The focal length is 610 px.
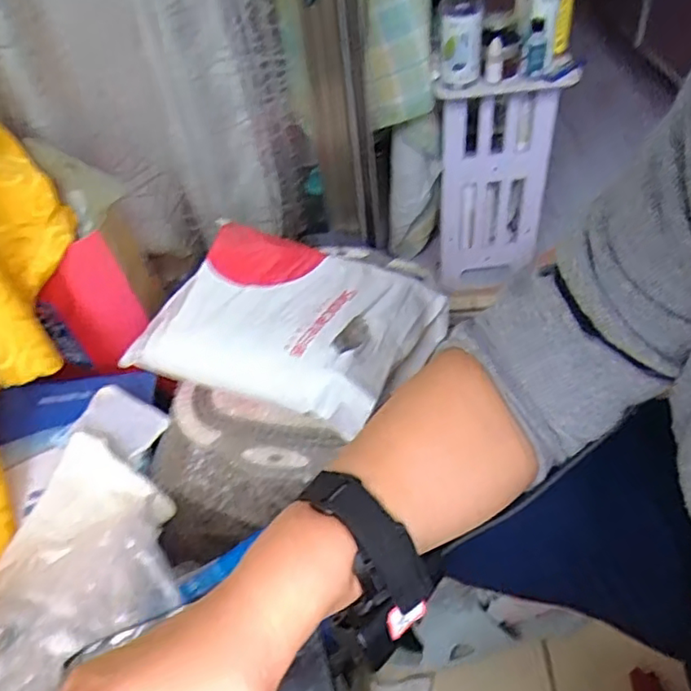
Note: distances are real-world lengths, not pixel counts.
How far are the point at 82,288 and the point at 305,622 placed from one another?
0.604m

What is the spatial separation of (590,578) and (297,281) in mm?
433

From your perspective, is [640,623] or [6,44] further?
[6,44]

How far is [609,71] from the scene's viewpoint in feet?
3.388

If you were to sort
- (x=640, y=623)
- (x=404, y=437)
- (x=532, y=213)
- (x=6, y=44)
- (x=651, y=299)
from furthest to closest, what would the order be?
(x=532, y=213) > (x=6, y=44) > (x=640, y=623) > (x=404, y=437) > (x=651, y=299)

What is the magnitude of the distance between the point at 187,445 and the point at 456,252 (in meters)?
0.656

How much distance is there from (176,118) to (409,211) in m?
0.451

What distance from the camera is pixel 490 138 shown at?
99.4cm

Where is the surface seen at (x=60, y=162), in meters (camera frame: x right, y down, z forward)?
(-0.362, -0.233, 0.771)

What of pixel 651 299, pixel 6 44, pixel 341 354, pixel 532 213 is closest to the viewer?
pixel 651 299

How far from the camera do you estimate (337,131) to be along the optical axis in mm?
826

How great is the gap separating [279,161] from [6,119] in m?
0.399

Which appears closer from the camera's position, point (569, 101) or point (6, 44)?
point (6, 44)

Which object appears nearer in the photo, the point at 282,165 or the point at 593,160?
the point at 282,165

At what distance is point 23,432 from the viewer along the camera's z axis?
0.772m

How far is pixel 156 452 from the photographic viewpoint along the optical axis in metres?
0.706

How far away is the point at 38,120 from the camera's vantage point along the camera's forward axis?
0.879m

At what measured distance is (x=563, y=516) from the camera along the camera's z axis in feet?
1.510

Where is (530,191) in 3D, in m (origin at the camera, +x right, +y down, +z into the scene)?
(0.325, -0.271, 1.068)

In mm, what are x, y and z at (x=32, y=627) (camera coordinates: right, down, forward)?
(-273, 246, 528)

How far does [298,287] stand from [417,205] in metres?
0.498

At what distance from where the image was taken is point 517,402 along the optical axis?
0.347 metres

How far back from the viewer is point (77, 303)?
2.511 ft
